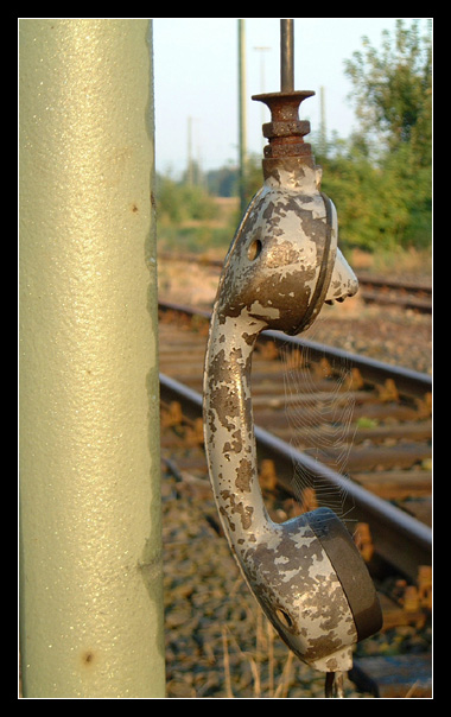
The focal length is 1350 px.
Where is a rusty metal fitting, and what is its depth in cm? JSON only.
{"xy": [285, 125], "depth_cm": 59.8}
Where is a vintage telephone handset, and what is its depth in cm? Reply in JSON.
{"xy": [242, 310], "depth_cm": 59.6}
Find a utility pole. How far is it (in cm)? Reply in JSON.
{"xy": [90, 365], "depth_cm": 59.7}
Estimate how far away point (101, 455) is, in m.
0.599
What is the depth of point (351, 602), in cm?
59.8
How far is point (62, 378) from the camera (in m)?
0.597
